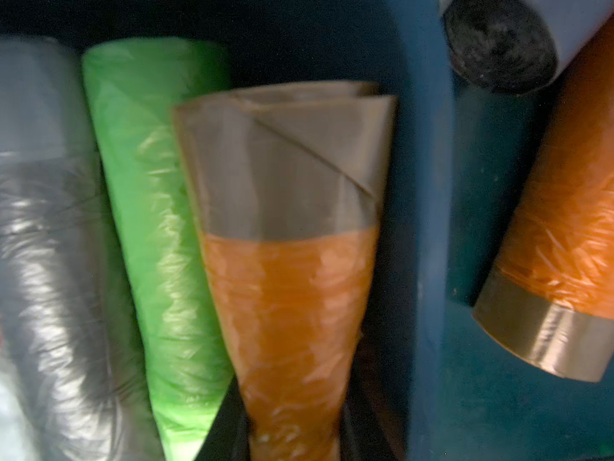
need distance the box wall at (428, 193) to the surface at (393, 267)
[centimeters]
2
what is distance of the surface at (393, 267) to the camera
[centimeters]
7
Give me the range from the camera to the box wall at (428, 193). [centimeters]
6
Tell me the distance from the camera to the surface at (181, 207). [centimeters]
8
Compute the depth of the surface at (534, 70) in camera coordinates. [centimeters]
11
